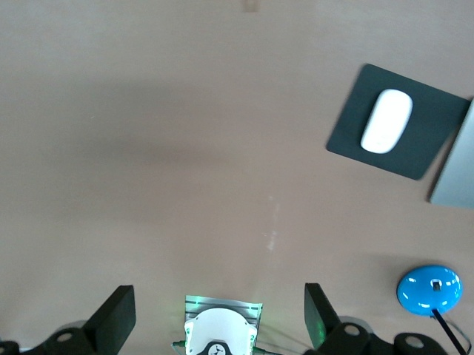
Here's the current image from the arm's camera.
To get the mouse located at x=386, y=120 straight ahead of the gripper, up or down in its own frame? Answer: The gripper should go up.
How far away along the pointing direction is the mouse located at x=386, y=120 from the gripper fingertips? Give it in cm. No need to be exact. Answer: Looks like 34 cm.
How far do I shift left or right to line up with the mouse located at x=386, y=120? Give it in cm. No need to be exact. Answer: Just about 26 cm to the right.
